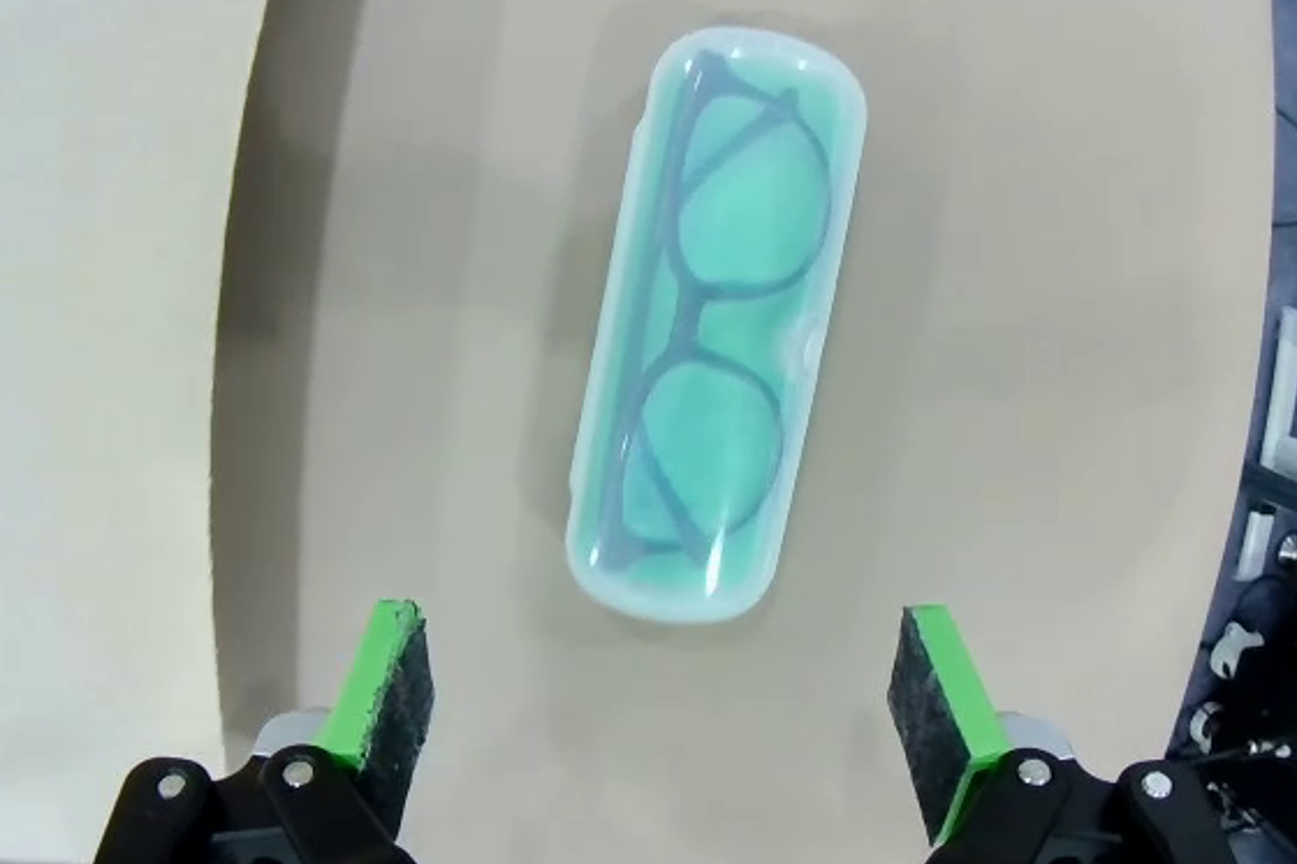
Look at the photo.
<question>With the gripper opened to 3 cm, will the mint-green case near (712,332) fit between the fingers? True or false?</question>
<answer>False</answer>
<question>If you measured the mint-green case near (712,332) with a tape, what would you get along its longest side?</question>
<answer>About 16.8 cm, I think.</answer>
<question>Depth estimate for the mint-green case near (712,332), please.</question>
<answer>Somewhere near 22.3 cm.</answer>
